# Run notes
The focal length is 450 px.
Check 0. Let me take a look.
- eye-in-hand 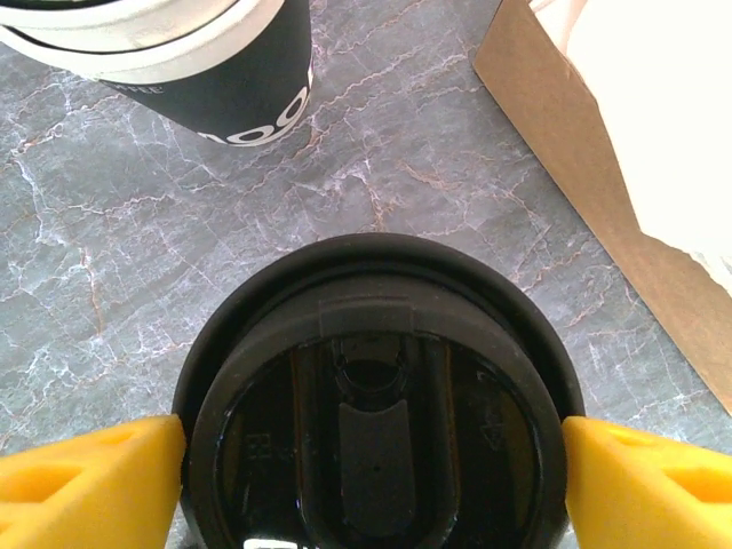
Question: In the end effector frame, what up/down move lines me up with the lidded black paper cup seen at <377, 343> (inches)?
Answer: Up by 0.9 inches.

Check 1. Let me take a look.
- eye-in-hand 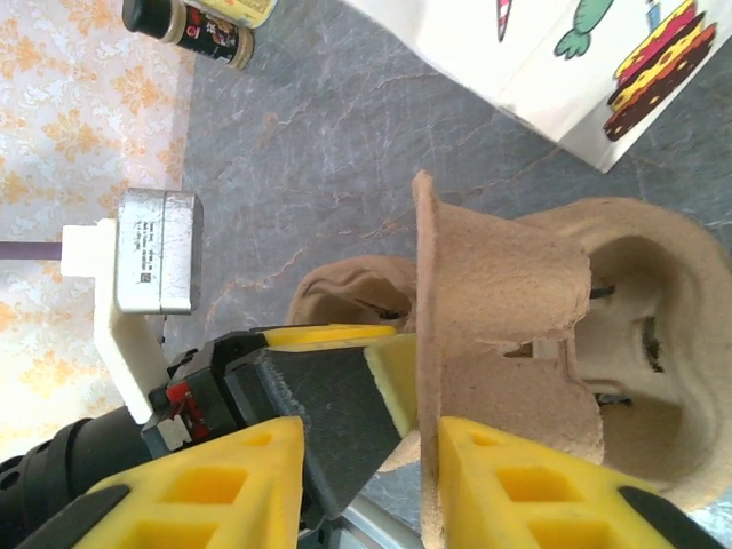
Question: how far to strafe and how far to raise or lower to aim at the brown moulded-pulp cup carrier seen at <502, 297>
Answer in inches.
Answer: Right by 1.4 inches / up by 0.4 inches.

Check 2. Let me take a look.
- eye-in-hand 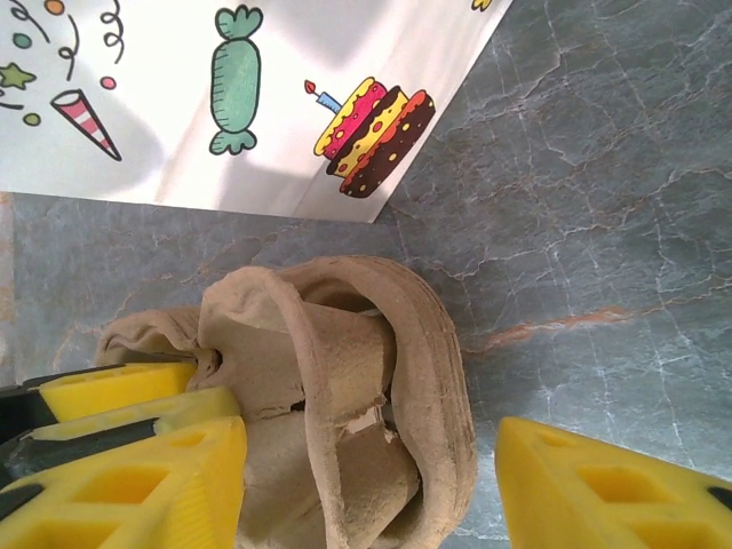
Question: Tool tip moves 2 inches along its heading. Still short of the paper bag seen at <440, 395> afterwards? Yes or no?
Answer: No.

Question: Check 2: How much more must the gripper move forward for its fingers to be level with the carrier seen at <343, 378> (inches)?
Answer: About 1.1 inches.

